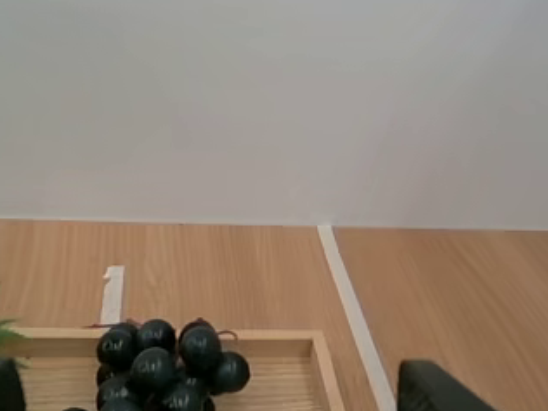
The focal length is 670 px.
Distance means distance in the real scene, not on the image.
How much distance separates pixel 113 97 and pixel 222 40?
0.09 metres

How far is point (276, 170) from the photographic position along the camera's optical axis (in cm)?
53.3

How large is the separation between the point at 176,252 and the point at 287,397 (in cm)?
16.6

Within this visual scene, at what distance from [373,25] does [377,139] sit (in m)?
0.09

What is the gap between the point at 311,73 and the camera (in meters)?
0.49

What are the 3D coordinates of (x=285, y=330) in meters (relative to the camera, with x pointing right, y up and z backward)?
(0.007, -0.077, -0.413)

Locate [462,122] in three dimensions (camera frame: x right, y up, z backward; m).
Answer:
(0.150, 0.066, -0.533)

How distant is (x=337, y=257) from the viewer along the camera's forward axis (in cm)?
52.8

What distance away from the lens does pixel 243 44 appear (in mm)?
474

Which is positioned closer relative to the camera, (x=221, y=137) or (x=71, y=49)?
(x=71, y=49)

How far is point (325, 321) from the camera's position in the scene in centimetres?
46.0

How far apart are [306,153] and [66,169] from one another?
0.598 ft

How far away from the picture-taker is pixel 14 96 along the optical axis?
471 millimetres

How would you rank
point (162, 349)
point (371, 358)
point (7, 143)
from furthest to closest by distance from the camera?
1. point (7, 143)
2. point (371, 358)
3. point (162, 349)

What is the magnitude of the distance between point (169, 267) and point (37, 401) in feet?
0.50

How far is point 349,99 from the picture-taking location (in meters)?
0.51

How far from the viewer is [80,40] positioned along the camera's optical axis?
0.46m

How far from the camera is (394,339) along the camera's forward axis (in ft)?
1.49

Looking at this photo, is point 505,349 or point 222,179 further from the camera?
point 222,179

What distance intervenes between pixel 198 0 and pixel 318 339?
236 millimetres

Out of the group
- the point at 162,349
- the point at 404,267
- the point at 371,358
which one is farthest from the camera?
the point at 404,267

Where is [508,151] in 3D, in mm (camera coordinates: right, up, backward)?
(196, 45, -554)
